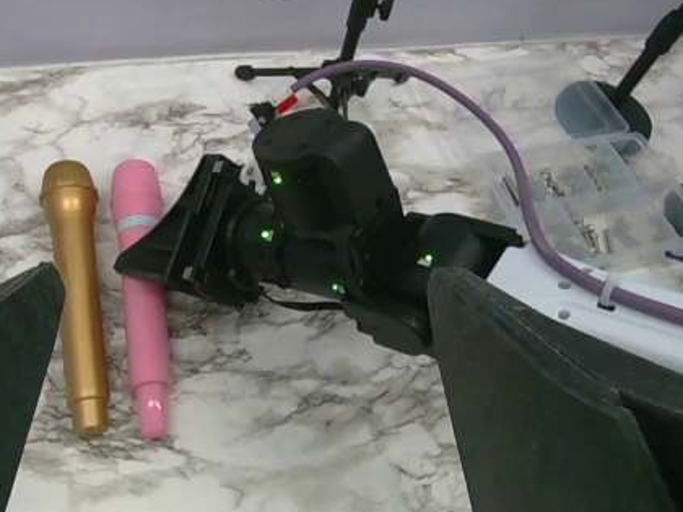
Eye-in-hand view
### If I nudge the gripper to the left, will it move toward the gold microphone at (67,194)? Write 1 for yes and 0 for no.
1

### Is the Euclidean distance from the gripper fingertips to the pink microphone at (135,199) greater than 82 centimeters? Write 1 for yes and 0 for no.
0

